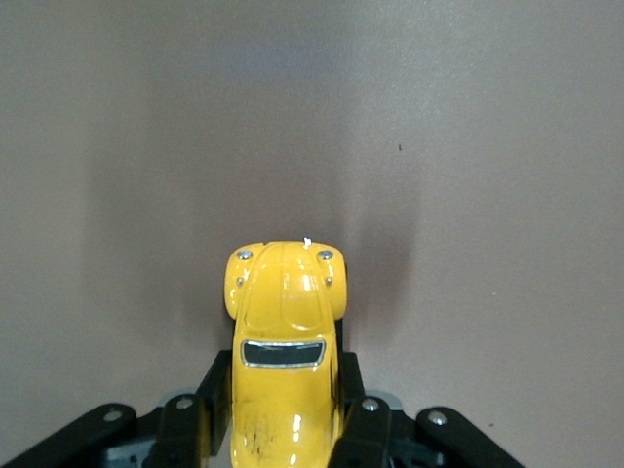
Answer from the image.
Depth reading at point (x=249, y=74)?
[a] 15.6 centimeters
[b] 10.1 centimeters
a
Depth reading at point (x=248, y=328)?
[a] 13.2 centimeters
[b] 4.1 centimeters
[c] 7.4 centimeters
a
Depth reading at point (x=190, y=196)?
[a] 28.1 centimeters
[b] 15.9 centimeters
b
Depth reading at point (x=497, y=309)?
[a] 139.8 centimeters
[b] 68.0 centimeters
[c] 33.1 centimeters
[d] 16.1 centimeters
d
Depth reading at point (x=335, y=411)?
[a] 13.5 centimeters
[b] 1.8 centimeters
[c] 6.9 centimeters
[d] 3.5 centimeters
a
